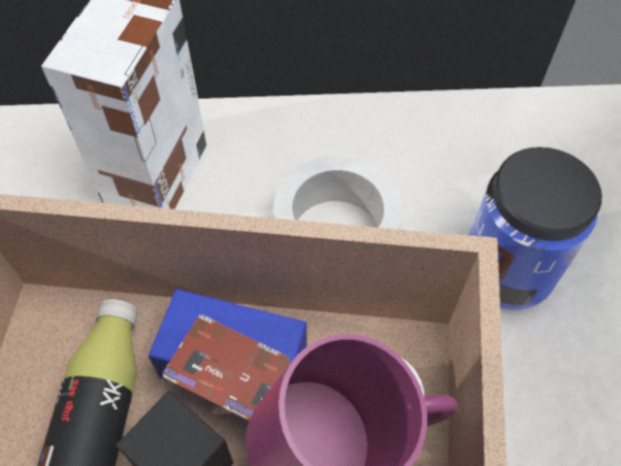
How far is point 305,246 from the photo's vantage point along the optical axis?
488mm

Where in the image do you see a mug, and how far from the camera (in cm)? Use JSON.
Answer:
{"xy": [343, 409], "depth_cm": 46.2}

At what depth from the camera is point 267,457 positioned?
1.293 ft

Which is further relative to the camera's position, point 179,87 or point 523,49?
point 523,49

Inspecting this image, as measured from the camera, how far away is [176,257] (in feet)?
1.714

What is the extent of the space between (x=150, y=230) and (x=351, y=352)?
0.175 metres

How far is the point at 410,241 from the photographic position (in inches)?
18.74

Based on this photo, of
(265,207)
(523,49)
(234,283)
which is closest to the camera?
(234,283)

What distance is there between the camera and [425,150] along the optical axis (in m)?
0.668

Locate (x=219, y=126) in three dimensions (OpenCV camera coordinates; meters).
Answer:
(-0.088, -0.103, 0.682)

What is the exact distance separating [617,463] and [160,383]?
34.8 cm

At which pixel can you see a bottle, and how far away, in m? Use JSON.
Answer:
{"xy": [95, 393], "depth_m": 0.488}

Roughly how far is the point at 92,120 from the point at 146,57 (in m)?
0.065

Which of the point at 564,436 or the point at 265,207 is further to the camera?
the point at 265,207

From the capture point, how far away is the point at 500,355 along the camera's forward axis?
0.433 meters

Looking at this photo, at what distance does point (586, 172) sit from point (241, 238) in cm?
25.1

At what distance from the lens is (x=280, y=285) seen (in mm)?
544

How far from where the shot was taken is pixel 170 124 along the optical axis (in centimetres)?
56.8

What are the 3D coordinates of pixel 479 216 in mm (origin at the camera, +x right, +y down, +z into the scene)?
(129, -13, 533)
